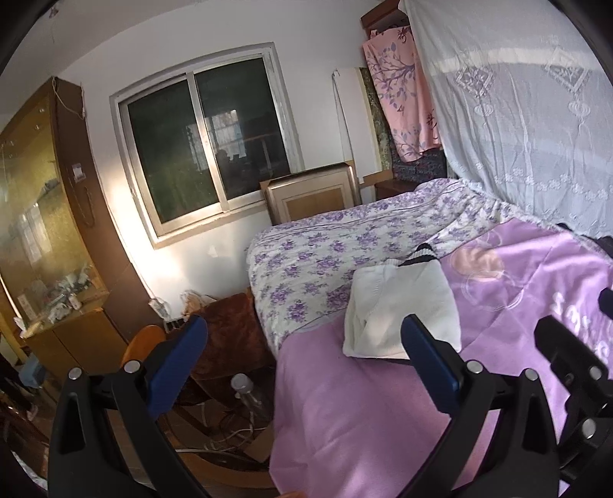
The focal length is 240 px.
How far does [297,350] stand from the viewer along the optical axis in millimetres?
408

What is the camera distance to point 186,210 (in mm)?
1518

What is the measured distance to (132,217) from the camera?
4.125 ft

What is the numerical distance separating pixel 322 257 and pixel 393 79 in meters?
1.315

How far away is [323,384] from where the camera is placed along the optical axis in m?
0.324

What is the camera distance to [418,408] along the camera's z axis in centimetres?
23.6

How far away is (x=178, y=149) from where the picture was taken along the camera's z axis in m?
1.336

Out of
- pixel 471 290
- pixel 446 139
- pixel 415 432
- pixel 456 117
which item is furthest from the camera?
pixel 446 139

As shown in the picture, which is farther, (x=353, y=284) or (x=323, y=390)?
(x=353, y=284)

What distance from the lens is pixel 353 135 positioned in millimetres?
1483

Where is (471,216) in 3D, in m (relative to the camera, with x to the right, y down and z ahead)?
(0.606, -0.125, 0.685)

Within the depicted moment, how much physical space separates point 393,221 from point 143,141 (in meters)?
1.626

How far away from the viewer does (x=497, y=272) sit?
412 millimetres

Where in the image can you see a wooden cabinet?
(50, 215)

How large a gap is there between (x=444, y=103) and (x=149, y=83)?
5.693 ft

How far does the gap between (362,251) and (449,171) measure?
85.8 centimetres

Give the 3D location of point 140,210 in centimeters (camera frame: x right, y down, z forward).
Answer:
(-110.0, -27.3, 130.3)

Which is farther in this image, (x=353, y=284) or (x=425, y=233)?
(x=425, y=233)
